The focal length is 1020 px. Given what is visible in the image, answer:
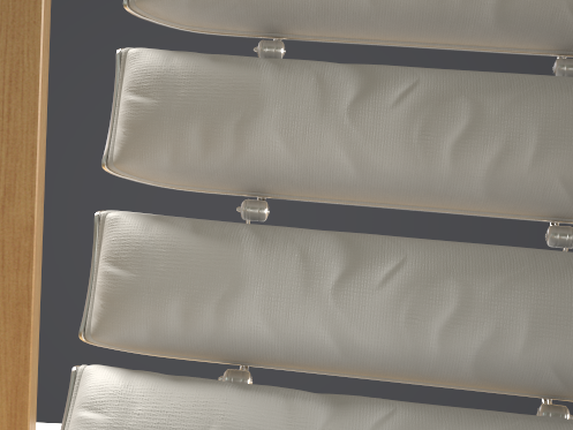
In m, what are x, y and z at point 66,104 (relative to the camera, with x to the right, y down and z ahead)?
(-0.30, -0.15, 1.38)

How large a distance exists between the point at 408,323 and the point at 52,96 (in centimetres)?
70

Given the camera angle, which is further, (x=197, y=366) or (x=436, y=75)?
(x=197, y=366)

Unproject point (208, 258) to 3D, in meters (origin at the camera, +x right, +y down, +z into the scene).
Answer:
(-0.07, 0.04, 0.89)

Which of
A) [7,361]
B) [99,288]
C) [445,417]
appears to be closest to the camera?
[445,417]

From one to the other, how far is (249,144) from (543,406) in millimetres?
345

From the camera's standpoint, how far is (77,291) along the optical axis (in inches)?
56.2

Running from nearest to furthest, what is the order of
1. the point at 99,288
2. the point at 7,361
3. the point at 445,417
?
the point at 445,417
the point at 99,288
the point at 7,361

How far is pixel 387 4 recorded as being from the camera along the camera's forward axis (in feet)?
3.08

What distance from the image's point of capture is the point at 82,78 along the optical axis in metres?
1.37

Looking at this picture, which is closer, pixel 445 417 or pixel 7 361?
pixel 445 417

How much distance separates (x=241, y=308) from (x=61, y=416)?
681 mm

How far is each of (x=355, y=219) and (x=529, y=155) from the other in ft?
1.86

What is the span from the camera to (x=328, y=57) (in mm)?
1397

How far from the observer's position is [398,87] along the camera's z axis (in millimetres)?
910

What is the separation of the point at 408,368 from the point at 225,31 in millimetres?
369

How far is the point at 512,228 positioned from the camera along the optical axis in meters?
1.47

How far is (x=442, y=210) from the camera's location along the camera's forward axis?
96 centimetres

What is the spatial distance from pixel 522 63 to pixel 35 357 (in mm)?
795

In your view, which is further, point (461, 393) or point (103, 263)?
point (461, 393)

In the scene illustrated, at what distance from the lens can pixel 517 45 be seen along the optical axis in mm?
976

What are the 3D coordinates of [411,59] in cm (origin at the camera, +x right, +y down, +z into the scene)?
(17, -21, 141)

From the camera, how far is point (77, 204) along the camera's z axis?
4.61 feet
